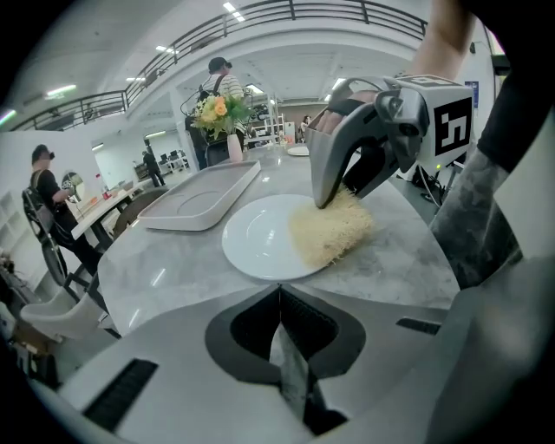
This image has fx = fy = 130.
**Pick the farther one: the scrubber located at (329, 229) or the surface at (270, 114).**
The surface at (270, 114).

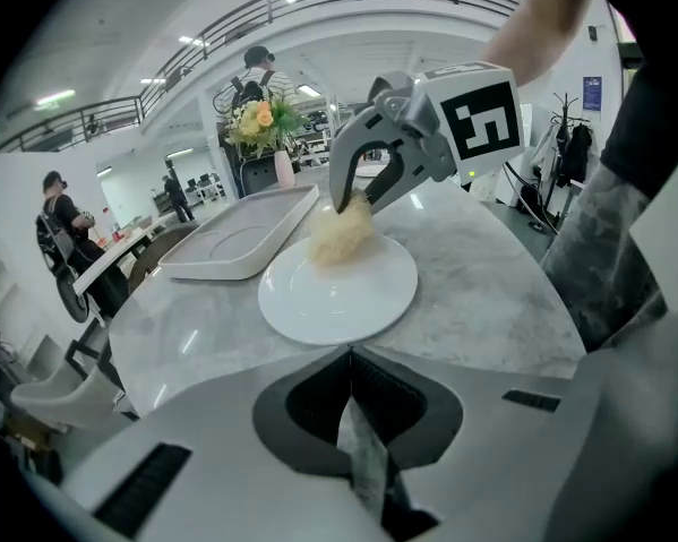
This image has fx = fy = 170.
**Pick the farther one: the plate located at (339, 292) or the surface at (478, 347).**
The plate located at (339, 292).

